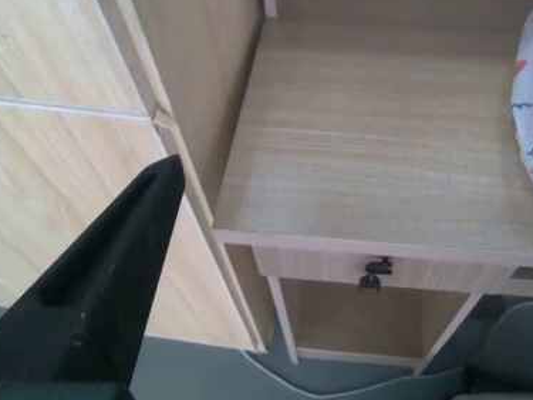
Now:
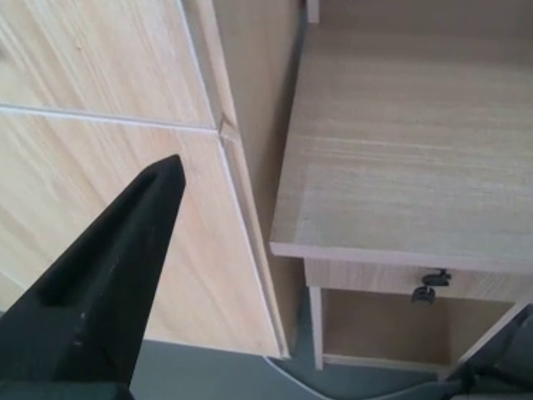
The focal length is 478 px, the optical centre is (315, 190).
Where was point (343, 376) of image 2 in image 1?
[319, 370]
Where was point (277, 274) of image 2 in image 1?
[240, 264]
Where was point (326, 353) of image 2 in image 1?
[299, 347]
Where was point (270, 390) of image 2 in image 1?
[246, 384]
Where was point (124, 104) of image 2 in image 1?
[57, 91]
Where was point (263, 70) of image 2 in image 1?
[207, 61]
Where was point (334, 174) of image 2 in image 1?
[280, 163]
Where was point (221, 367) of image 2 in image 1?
[198, 361]
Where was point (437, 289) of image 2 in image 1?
[382, 278]
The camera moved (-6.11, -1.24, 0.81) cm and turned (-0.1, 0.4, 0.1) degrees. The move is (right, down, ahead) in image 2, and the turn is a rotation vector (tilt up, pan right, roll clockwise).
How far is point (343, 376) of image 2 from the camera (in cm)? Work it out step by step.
Match in image 1: (319, 370)
Lens distortion: small
With the camera's turn undone = (319, 370) rotated by (0.1, -0.4, -0.1) degrees = (316, 369)
Shift in x = 316 − 343 = -27 px
Pixels from centre = 316 − 315 = 1 px
Depth = (focal length × move right − pixels from centre × move ahead) / shift = (478 × (-6.11) − 1 × 0.81) / (-27) = (-2920.58 − 0.81) / (-27) = -2921.39 / (-27) = 108.2 cm
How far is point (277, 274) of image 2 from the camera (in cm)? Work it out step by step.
Match in image 1: (240, 264)
Lens distortion: small
With the camera's turn undone = (240, 264) rotated by (0.1, -0.4, -0.1) degrees = (237, 263)
Shift in x = 237 − 277 = -40 px
Pixels from centre = 237 − 315 = -78 px
Depth = (focal length × move right − pixels from centre × move ahead) / shift = (478 × (-6.11) − (-78) × 0.81) / (-40) = (-2920.58 − (-63.18)) / (-40) = -2857.4 / (-40) = 71.4 cm
